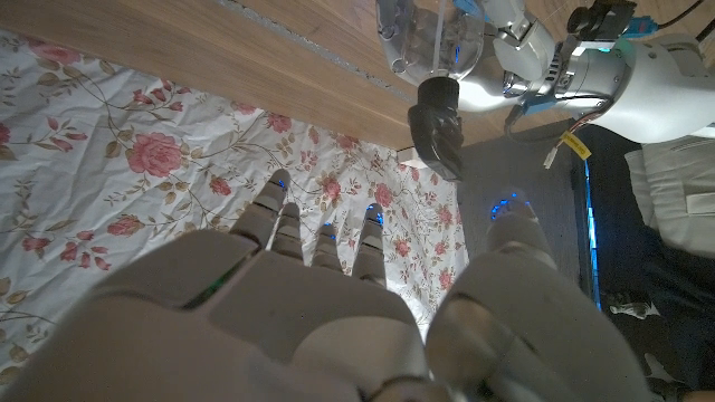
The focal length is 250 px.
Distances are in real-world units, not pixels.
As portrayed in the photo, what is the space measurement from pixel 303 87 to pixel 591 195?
191.3 cm

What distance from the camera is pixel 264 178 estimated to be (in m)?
0.594

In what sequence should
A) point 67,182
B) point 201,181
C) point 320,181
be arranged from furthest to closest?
point 320,181
point 201,181
point 67,182

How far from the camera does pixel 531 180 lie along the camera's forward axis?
5.686 feet

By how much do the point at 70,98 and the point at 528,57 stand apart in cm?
64.3

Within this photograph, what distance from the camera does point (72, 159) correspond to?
40.6 centimetres

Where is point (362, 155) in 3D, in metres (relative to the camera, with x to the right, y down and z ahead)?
(0.002, -0.163, 0.817)

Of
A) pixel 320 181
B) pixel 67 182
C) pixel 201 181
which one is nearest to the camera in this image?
pixel 67 182

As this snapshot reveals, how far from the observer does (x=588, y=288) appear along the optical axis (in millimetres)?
1566

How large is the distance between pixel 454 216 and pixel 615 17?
890mm

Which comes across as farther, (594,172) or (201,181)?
(594,172)

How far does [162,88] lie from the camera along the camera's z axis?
1.608 ft

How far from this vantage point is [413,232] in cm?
92.0

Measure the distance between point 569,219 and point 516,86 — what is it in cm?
185.9

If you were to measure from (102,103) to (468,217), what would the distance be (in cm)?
121.7

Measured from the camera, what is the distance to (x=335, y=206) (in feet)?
2.319

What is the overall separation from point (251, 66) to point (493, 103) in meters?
0.414

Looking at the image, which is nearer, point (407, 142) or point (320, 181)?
point (320, 181)

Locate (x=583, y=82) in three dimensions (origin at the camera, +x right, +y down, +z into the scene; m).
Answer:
(0.210, -0.111, 0.236)

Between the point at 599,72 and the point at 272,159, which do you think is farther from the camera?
the point at 272,159

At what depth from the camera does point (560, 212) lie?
5.431 ft

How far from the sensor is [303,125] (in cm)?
68.8

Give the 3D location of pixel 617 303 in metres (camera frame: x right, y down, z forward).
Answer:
(1.043, 0.353, 1.021)
